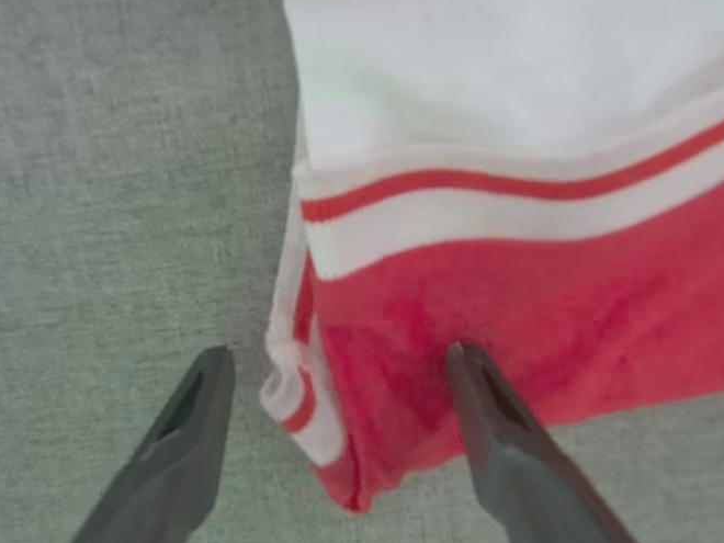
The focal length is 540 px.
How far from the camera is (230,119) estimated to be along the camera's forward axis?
10.9 centimetres

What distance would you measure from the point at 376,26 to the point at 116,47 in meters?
0.052

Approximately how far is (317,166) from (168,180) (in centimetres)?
3.3

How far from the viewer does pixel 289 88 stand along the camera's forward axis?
0.107 metres

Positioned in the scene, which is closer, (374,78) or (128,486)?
(128,486)

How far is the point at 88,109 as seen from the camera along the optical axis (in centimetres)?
10.8

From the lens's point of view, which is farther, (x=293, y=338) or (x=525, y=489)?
(x=293, y=338)

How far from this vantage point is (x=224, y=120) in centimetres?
10.9

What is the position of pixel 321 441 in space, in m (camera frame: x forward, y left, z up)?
(0.112, 0.008, -0.036)

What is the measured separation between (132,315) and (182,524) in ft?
0.175

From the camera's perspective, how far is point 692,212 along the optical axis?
0.110m

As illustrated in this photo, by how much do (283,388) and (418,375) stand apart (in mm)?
28

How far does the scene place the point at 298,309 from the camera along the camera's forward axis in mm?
109

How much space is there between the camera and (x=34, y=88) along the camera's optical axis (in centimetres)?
10.6

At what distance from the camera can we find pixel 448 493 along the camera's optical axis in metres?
0.123

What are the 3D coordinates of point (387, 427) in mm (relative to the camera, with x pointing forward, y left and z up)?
(114, -5, -33)

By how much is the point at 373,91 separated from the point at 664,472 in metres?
0.107

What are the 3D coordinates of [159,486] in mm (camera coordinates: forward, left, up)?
(71, 27, -29)

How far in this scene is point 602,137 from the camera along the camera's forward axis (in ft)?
0.347

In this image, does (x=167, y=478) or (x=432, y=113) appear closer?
(x=167, y=478)

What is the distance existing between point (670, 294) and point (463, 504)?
0.212ft
